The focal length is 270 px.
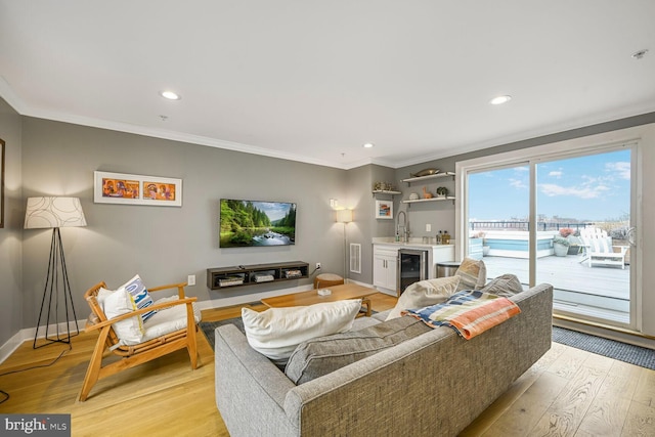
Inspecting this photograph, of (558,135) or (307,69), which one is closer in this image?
(307,69)

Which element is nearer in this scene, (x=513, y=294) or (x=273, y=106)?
(x=513, y=294)

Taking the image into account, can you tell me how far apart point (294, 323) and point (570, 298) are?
150 inches

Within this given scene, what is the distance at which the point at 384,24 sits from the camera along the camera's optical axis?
1626mm

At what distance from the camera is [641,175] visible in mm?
2752

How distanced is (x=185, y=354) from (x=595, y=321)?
170 inches

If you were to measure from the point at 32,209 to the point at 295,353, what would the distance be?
302cm

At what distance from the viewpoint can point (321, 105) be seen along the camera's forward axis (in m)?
2.72

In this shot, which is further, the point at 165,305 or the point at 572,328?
the point at 572,328

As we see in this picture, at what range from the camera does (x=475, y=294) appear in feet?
5.94

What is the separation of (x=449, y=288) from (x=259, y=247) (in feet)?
9.80

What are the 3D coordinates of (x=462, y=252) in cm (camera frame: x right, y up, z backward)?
(207, -52, -422)

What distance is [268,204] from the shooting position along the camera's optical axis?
4.27 meters

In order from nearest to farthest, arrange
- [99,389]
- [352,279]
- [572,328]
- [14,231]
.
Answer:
[99,389] < [14,231] < [572,328] < [352,279]

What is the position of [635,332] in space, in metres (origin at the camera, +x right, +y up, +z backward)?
(3.12, -1.15, -2.78)

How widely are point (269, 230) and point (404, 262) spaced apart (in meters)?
2.19

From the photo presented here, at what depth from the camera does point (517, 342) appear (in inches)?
70.9

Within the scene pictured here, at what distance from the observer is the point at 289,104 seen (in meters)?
2.70

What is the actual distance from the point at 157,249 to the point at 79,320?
3.41ft

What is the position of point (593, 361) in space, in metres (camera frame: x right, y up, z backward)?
(2.33, -1.26, -2.40)

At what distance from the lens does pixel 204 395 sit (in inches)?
76.6

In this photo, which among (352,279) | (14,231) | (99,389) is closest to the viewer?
(99,389)

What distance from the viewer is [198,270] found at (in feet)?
12.2
